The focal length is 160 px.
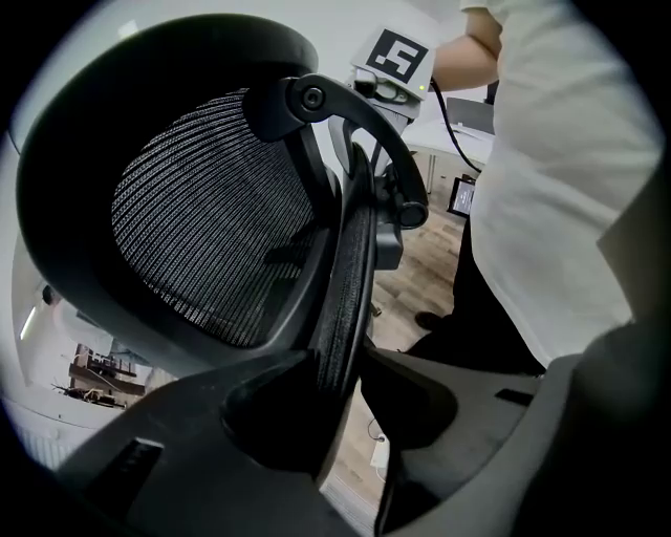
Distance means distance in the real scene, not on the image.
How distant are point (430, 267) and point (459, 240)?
1.599 feet

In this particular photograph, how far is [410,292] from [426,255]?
395 mm

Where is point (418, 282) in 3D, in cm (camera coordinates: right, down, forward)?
(65.8, 11.1, 117.6)

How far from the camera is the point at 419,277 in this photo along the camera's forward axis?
1.198 m

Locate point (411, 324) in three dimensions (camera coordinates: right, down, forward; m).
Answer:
(0.536, 0.400, 1.033)

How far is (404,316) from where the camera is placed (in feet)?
3.542

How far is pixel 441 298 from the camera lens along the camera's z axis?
105.3cm

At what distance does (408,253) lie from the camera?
1346 mm

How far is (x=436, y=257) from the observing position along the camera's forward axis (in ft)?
4.113

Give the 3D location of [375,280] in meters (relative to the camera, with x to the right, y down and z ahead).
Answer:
(0.329, 0.099, 1.291)

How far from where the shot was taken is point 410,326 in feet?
3.369

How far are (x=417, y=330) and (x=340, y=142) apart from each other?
3.815ft

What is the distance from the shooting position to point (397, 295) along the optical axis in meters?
1.174

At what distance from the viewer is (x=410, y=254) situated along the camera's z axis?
1.335 m

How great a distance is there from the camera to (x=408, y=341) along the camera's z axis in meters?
0.985

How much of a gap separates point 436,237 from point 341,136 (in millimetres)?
1540
